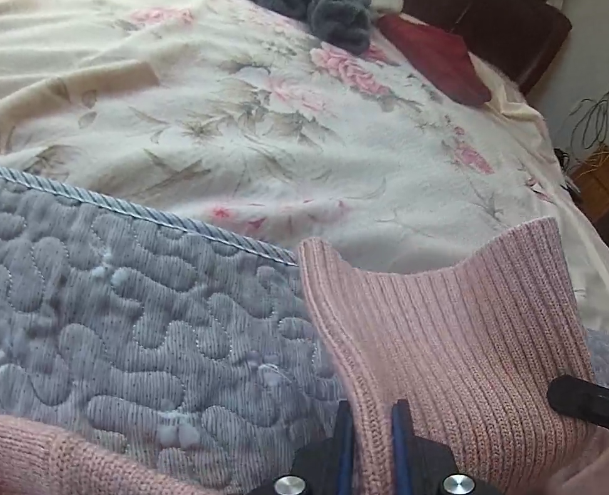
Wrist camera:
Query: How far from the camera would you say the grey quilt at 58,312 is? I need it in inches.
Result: The depth is 6.0 inches.
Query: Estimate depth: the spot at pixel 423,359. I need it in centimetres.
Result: It's 16.5 centimetres away.
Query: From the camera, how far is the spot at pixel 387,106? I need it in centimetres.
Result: 55.2 centimetres, roughly.
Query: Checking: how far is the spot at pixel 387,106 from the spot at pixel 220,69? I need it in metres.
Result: Straight line: 0.268 metres.
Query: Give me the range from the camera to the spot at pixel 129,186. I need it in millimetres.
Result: The camera is 221 millimetres from the spot at pixel 129,186.
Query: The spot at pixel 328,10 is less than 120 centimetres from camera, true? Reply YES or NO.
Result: YES
